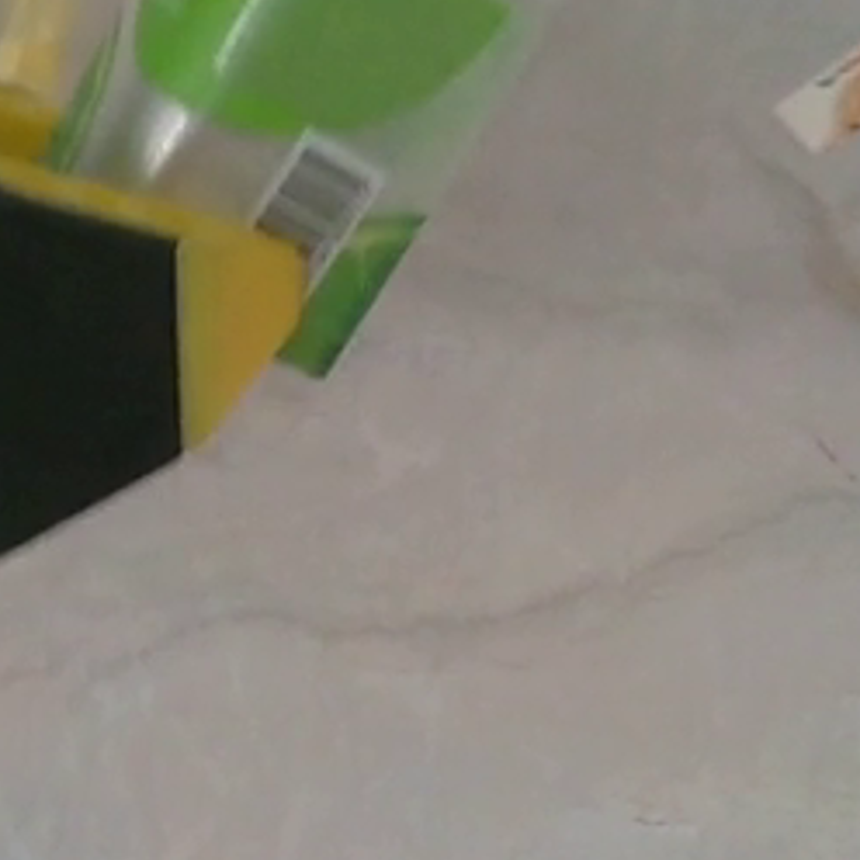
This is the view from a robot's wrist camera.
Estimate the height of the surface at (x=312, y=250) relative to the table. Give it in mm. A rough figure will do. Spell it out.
one hundred eighty-nine millimetres
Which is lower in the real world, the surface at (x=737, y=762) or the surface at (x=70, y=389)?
the surface at (x=737, y=762)
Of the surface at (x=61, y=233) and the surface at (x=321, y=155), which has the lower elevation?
the surface at (x=321, y=155)
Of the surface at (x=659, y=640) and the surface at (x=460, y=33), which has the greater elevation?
the surface at (x=460, y=33)
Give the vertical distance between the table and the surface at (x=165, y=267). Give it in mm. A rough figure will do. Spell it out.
two hundred seventeen millimetres
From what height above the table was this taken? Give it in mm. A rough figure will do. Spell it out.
three hundred twenty millimetres
